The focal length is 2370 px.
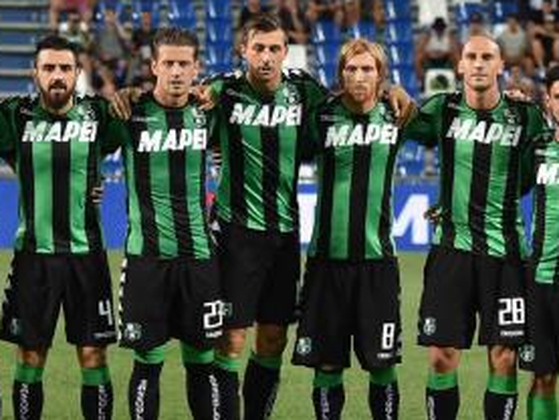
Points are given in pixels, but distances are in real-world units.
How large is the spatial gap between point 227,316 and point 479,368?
5.74 metres

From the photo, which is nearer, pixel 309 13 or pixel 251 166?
pixel 251 166

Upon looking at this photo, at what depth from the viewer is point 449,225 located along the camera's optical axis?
448 inches

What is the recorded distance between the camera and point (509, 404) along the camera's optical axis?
37.1 ft

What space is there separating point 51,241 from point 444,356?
1959mm

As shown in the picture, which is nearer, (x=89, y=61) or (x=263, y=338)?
(x=263, y=338)

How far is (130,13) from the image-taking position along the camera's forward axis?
31004 millimetres

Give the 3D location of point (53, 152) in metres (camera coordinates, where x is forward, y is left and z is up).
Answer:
(11.11, 1.06, 0.27)

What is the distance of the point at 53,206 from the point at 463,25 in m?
20.6

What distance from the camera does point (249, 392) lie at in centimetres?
1160

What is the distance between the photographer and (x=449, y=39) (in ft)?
97.4

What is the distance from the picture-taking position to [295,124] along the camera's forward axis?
11419mm

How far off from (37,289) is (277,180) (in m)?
1.27

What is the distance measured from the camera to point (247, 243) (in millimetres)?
11330

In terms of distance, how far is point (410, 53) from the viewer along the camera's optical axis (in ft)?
102

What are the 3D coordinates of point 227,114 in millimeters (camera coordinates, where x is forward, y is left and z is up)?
(11408, 252, 461)

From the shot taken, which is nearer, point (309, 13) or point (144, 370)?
point (144, 370)

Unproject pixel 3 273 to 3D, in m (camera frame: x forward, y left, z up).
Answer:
(22.93, 2.67, -0.61)

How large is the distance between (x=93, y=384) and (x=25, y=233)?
778 mm

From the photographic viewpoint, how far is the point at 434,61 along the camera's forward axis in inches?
1161

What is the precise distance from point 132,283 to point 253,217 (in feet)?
2.22
